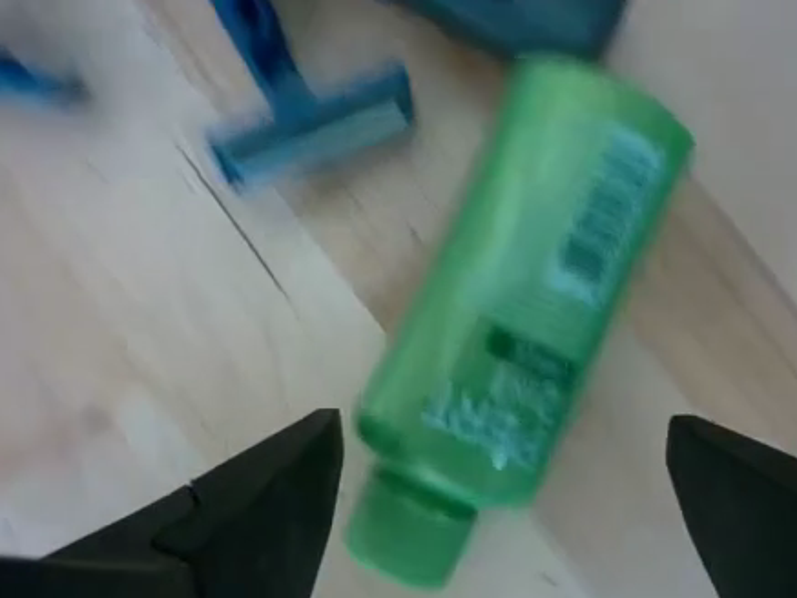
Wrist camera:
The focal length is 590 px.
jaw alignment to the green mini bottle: 0.6 centimetres to the left and 1.3 centimetres up
